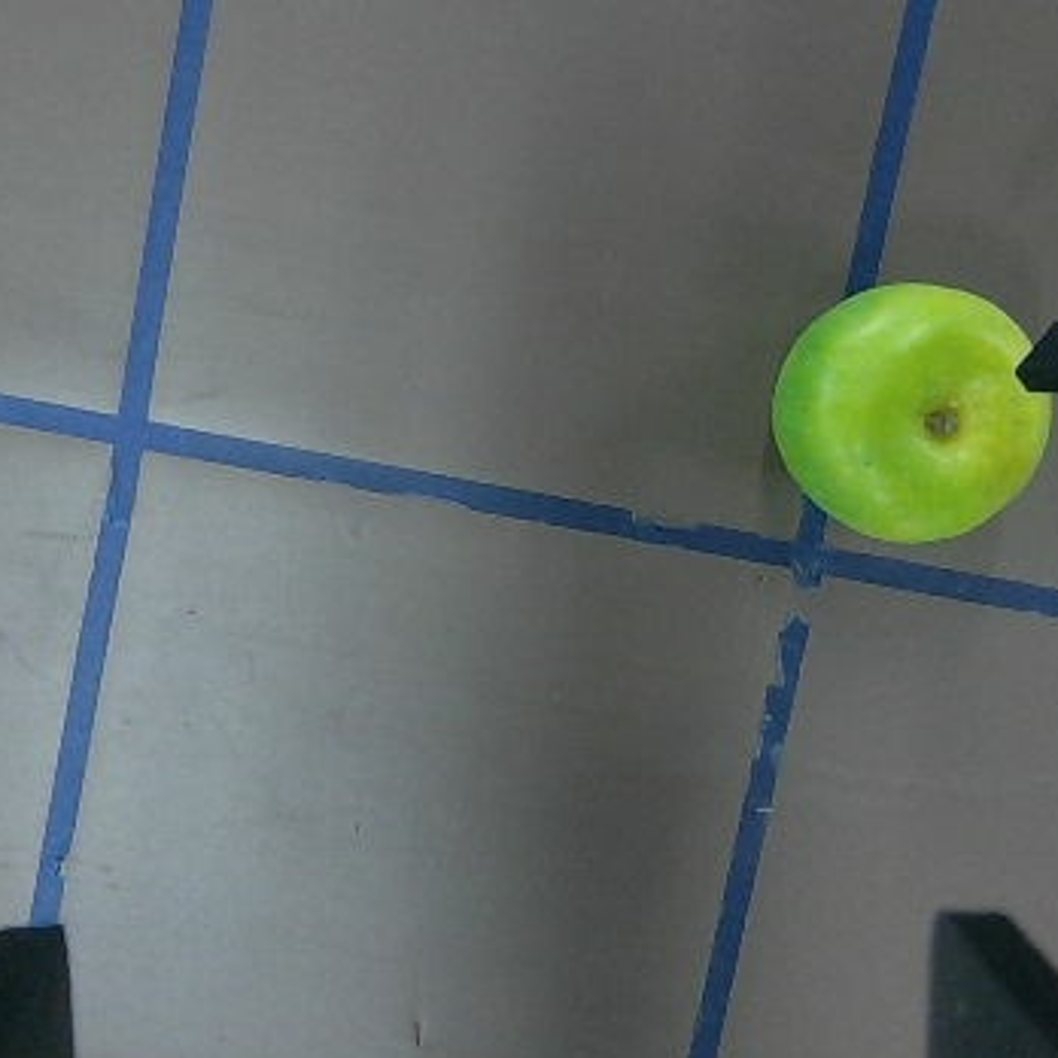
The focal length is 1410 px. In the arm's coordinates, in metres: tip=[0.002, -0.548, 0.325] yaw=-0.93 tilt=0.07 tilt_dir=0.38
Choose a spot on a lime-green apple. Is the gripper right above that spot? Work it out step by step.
Lime-green apple: at (910, 430)
Going straight down, the gripper lands at: (408, 569)
Gap right in the picture: about 0.150 m
Gap up in the picture: about 0.048 m
Picture right, in the arm's axes = (cos(yaw), sin(yaw)) = (cos(-0.93), sin(-0.93)) = (0.598, -0.802)
Picture up, in the arm's axes = (-sin(yaw), cos(yaw)) = (0.802, 0.598)
Move = gap right * picture right + gap up * picture up = 0.150 * (0.598, -0.802) + 0.048 * (0.802, 0.598) = (0.128, -0.092) m
Goal = tip + move = (0.002, -0.548) + (0.128, -0.092) = (0.130, -0.640) m
Distance to move = sqrt(0.128^2 + (-0.092)^2) = 0.158 m
Lined up (within 0.02 m)? 0.158 >= 0.02, so no
